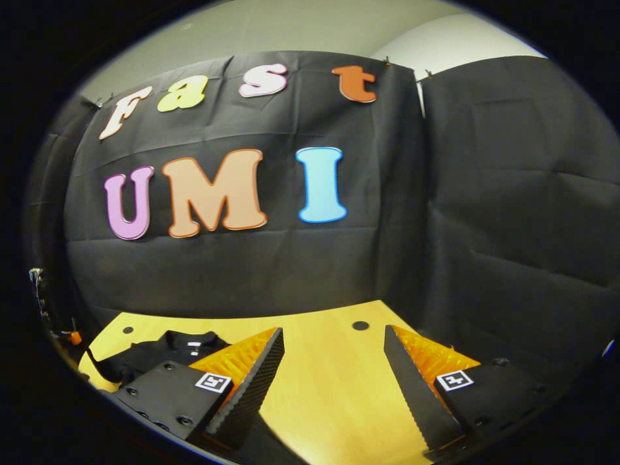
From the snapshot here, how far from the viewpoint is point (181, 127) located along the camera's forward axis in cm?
63.4

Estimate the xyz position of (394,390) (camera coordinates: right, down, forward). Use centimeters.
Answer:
(17.3, 37.4, 30.6)

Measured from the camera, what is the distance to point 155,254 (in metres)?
0.641

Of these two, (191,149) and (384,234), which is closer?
(191,149)

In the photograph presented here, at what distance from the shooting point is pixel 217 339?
0.529 metres

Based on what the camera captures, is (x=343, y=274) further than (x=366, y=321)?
Yes

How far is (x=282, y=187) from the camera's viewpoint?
0.728 metres

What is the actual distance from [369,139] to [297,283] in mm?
707

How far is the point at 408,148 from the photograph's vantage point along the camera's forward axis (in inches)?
32.98

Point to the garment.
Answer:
(158, 353)

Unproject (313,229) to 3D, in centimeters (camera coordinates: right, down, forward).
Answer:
(1.3, -1.3, 76.1)

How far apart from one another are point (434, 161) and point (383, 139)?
302mm

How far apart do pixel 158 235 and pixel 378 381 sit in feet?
2.776

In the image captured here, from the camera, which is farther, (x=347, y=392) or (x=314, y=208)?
(x=314, y=208)

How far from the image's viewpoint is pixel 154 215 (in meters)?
0.635

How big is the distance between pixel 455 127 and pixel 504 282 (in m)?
0.783

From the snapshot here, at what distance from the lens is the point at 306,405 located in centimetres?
28.2

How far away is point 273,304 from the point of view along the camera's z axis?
0.748 metres
